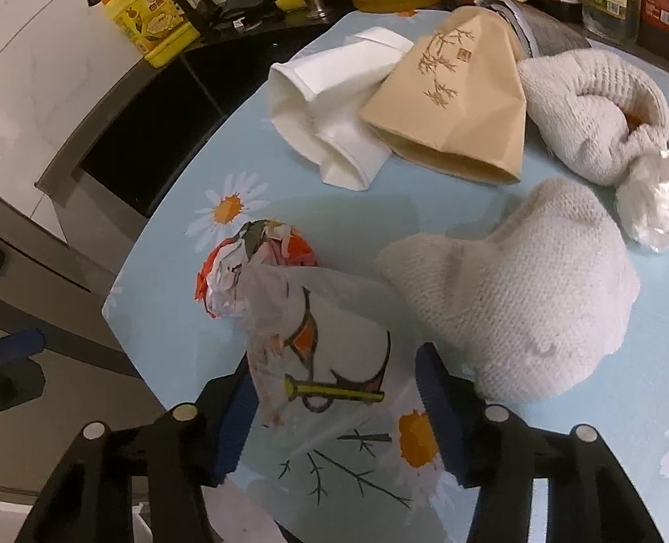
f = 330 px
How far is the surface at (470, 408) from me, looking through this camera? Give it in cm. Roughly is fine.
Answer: 8 centimeters.
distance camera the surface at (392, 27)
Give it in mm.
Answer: 255 millimeters.
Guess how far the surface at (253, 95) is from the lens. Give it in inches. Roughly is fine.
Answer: 10 inches.
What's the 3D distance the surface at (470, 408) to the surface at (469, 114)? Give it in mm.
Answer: 118 millimeters.
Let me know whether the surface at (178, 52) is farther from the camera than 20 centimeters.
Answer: Yes.
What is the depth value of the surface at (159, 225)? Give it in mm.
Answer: 225 millimeters.
